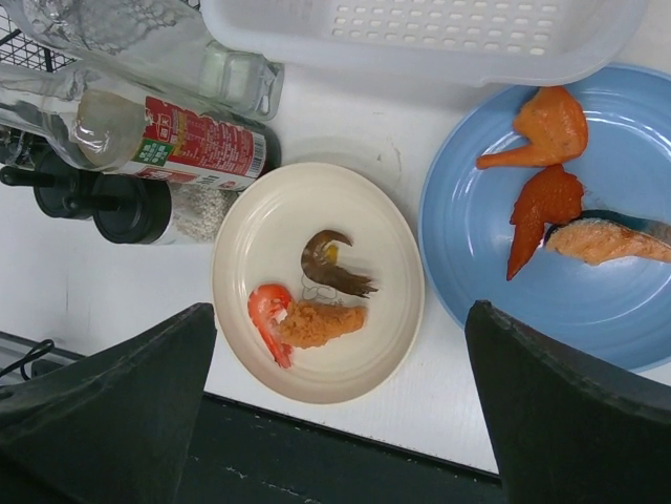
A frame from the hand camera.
Using top-left origin pixel coordinates, which of the red-labelled sauce bottle at 182,142 or the fish slice at 612,239 has the maximum vertical coordinate?
the fish slice
To place a cup beside the fish slice at 612,239 on the side away from the red-labelled sauce bottle at 182,142, should it go right or left of the fish slice at 612,239 in the image?
right
When the shrimp at 266,310 is pulled away from the fish slice at 612,239, which side of the shrimp at 266,310 goes last, right or left?
right
Suppose the photo is turned upside down. Does the fish slice at 612,239 end up nearer the top than the red-labelled sauce bottle at 182,142?
yes
